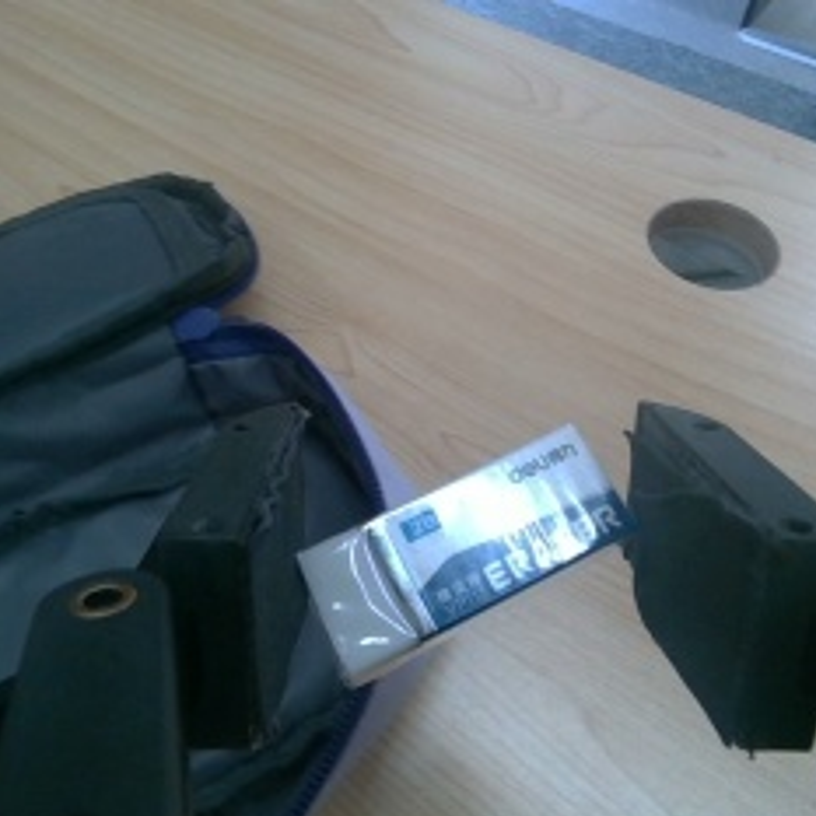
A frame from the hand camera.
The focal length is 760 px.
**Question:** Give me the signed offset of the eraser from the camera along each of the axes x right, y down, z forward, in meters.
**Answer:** (0.008, 0.016, 0.090)

